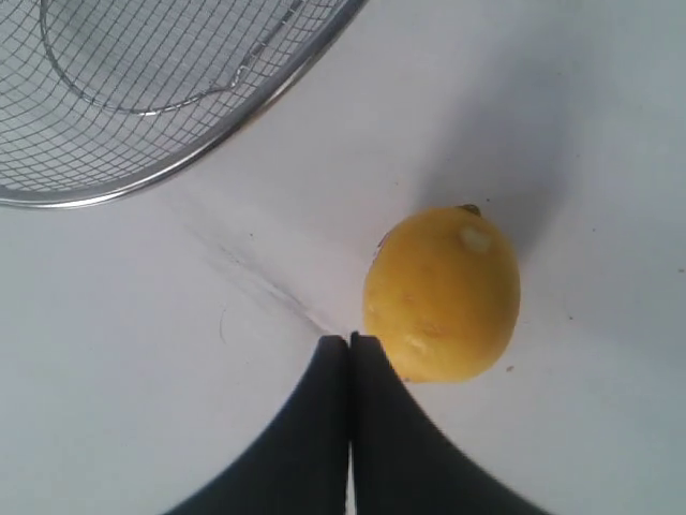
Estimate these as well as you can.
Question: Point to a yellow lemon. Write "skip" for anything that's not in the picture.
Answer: [442, 293]

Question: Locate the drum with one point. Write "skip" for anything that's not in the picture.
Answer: skip

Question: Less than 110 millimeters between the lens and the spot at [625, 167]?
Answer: no

